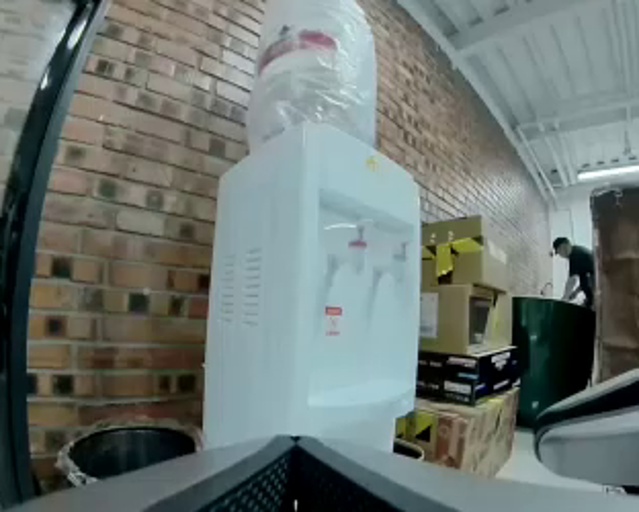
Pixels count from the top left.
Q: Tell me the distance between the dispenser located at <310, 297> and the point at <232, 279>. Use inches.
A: around 6.8 in
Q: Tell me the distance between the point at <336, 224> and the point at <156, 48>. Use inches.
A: around 27.2 in
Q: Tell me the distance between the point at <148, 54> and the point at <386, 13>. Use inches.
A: around 58.8 in
